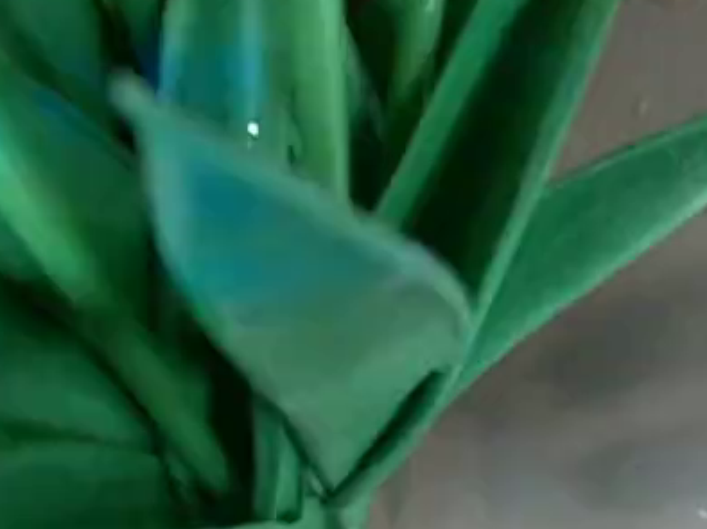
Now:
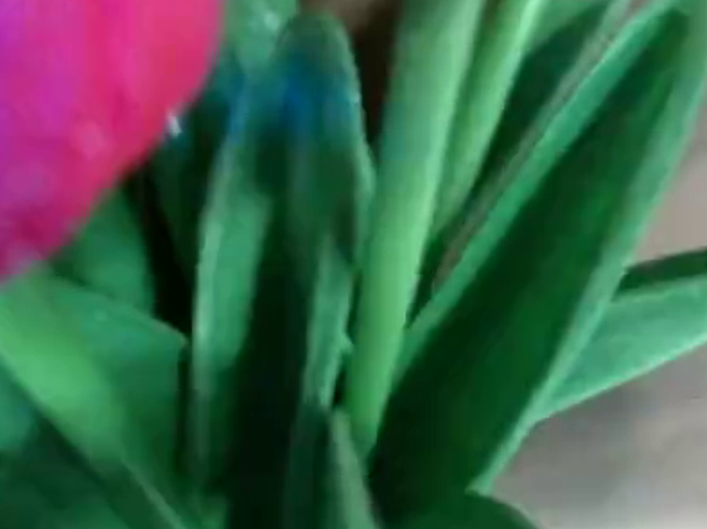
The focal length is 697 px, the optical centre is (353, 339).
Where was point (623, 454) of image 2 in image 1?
[659, 385]
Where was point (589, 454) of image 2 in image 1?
[623, 387]
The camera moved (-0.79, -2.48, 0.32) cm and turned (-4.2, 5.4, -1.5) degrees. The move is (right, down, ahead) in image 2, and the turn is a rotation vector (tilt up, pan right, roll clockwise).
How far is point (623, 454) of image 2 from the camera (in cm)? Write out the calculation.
Match in image 1: (659, 385)
Lens distortion: small
With the camera's turn undone = (659, 385) rotated by (4.2, -5.4, 1.5) degrees = (582, 340)
Disparity in y = 340 − 454 = -114 px
Pixels from centre = 340 − 339 = 1 px
Depth = (focal length × move down − pixels from centre × move ahead) ÷ disparity = (697 × (-2.48) − 1 × 0.32) ÷ (-114) = (-1728.56 − 0.32) ÷ (-114) = -1728.88 ÷ (-114) = 15.2 cm
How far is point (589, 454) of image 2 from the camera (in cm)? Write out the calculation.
Match in image 1: (623, 387)
Lens distortion: small
With the camera's turn undone = (623, 387) rotated by (4.2, -5.4, 1.5) degrees = (549, 341)
Disparity in y = 341 − 454 = -113 px
Pixels from centre = 341 − 339 = 2 px
Depth = (focal length × move down − pixels from centre × move ahead) ÷ disparity = (697 × (-2.48) − 2 × 0.32) ÷ (-113) = (-1728.56 − 0.64) ÷ (-113) = -1729.2 ÷ (-113) = 15.3 cm
